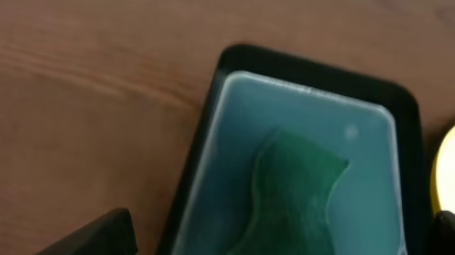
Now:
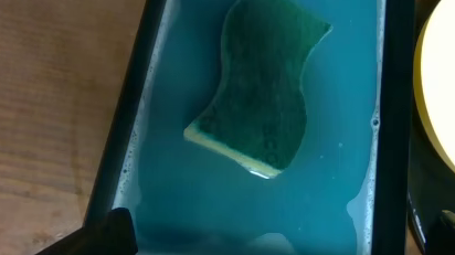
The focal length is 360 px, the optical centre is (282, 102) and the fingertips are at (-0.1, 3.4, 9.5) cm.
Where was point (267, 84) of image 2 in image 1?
[296, 217]
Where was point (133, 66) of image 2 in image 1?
[175, 203]
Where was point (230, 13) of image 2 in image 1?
[260, 154]
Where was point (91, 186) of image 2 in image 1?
out of view
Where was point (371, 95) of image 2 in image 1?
[394, 228]
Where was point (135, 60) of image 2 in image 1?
[177, 197]
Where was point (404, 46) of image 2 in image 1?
[418, 178]
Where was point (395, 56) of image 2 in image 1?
[411, 188]
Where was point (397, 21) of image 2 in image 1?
[408, 157]
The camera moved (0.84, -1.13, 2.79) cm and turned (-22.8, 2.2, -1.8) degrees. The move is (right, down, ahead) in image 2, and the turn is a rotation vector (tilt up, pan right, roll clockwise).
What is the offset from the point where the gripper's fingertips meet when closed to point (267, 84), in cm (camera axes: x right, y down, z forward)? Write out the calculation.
Match in image 1: (296, 217)
Lens distortion: small
With the camera's turn undone = (296, 217) rotated by (22.8, -2.2, 1.8) degrees = (280, 70)
Parallax in y = 70 − 84 = -14 px
Pixels from centre = 70 − 102 = -32 px
Depth = (focal length × move down − pixels from centre × move ahead) / parallax = (360 × (-1.13) − (-32) × 2.79) / (-14) = (-406.8 − (-89.28)) / (-14) = -317.52 / (-14) = 22.7 cm
Right of the camera = (x − centre x) × depth / focal length = (267 − 282) × 22.7 / 360 = -0.9 cm
Down from the camera = (y − centre y) × depth / focal length = (84 − 102) × 22.7 / 360 = -1.1 cm
Offset = (right, down, depth) − fingertips = (-0.9, -1.1, 22.7) − (-0.1, 3.4, 9.5) = (-0.8, -4.5, 13.2) cm
Between the fingers? no
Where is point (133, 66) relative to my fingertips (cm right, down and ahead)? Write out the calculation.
Match in image 1: (175, 203)
Lens distortion: small
With the camera's turn undone = (175, 203) rotated by (22.8, -2.2, 1.8) degrees = (162, 54)
Parallax in x = 162 − 133 = 29 px
Pixels from centre = 162 − 282 = -120 px
Depth = (focal length × move right − pixels from centre × move ahead) / parallax = (360 × 0.84 − (-120) × 2.79) / 29 = (302.4 − (-334.8)) / 29 = 637.2 / 29 = 22.0 cm
Right of the camera = (x − centre x) × depth / focal length = (133 − 282) × 22.0 / 360 = -9.1 cm
Down from the camera = (y − centre y) × depth / focal length = (66 − 102) × 22.0 / 360 = -2.2 cm
Offset = (right, down, depth) − fingertips = (-9.1, -2.2, 22.0) − (-0.1, 3.4, 9.5) = (-9.0, -5.6, 12.5) cm
Between the fingers? no
